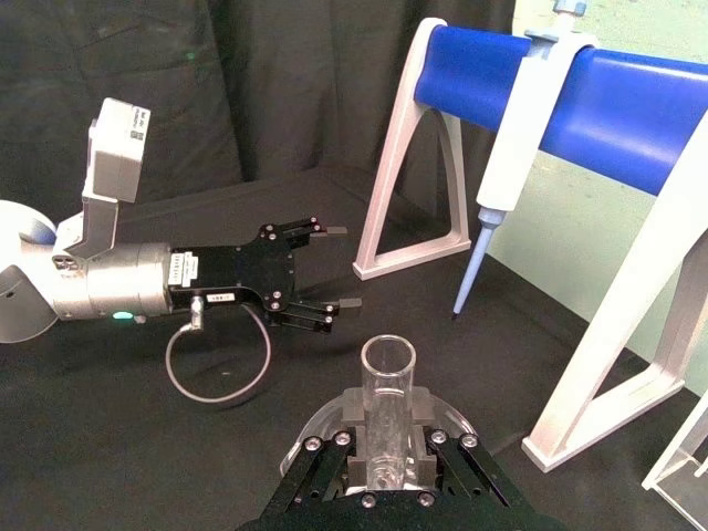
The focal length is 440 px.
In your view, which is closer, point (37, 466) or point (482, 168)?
point (37, 466)

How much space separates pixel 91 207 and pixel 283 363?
22.5 cm

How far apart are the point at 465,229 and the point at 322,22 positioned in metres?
0.403

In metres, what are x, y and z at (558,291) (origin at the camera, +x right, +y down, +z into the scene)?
(0.410, 0.050, 0.867)

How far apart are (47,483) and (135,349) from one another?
0.138 metres

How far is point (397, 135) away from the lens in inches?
17.69

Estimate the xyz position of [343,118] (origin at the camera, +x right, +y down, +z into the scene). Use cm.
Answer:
(-1.7, -26.7, 78.6)

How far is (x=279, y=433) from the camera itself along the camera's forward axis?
354 millimetres

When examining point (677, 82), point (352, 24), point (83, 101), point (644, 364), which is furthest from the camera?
point (352, 24)

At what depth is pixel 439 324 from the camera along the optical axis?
0.464m

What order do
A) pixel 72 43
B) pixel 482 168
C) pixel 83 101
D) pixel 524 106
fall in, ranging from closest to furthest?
1. pixel 524 106
2. pixel 72 43
3. pixel 83 101
4. pixel 482 168

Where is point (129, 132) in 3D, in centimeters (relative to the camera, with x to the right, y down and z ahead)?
(-11.8, -7.1, 22.8)

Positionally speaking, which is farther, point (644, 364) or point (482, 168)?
point (482, 168)

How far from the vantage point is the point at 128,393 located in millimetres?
388

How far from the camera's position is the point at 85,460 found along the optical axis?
1.099ft

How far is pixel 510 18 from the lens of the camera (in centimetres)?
71.3

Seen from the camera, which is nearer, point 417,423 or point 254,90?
point 417,423

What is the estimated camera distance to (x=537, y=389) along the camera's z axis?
1.285 ft

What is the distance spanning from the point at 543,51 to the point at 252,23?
1.697ft

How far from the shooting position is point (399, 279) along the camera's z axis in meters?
0.532

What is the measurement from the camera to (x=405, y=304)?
1.617 feet

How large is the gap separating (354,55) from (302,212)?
0.935ft

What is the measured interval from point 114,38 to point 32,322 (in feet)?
1.430
